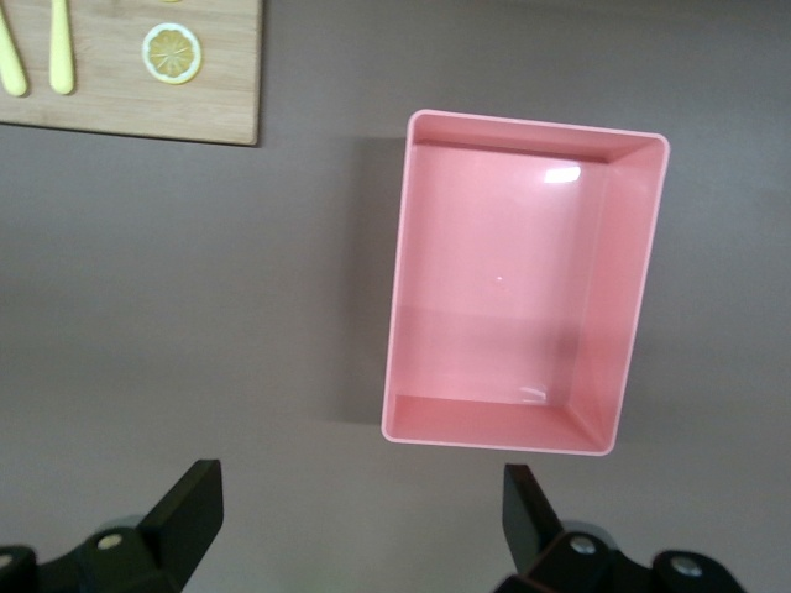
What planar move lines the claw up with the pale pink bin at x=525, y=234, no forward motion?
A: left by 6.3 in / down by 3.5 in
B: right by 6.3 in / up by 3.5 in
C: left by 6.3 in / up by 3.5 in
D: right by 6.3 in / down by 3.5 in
B
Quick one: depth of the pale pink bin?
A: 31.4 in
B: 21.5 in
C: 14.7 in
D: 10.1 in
B
